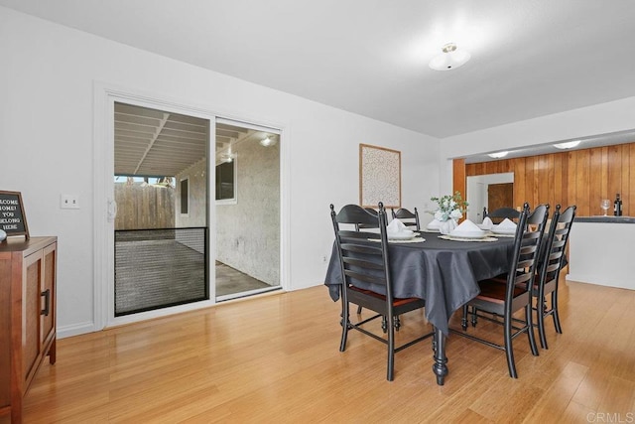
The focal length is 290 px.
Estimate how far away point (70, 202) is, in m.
2.225
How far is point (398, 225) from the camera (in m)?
2.070
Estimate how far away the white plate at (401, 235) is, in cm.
201.5
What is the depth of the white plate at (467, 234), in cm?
210.0
